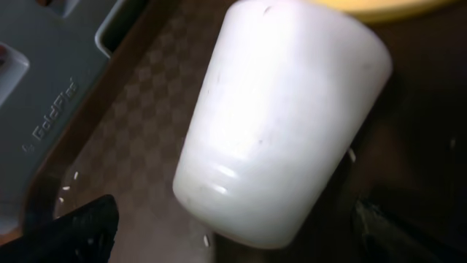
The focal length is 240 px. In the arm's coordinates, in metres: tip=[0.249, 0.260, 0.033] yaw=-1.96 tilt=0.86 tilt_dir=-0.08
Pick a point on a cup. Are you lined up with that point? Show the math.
Cup: at (281, 117)
Spot straight below the gripper: (230, 217)
Error right in the picture: about 0.025 m
Error up in the picture: about 0.031 m
Picture right, in the arm's axes = (cos(yaw), sin(yaw)) = (cos(-1.96), sin(-1.96)) = (-0.379, -0.925)
Picture up, in the arm's axes = (-sin(yaw), cos(yaw)) = (0.925, -0.379)
Move = error right * picture right + error up * picture up = 0.025 * (-0.379, -0.925) + 0.031 * (0.925, -0.379) = (0.019, -0.035) m
Target = tip + move = (0.249, 0.260) + (0.019, -0.035) = (0.268, 0.225) m
Distance to move = sqrt(0.019^2 + (-0.035)^2) = 0.040 m
Lined up (within 0.02 m)? 0.040 >= 0.02, so no
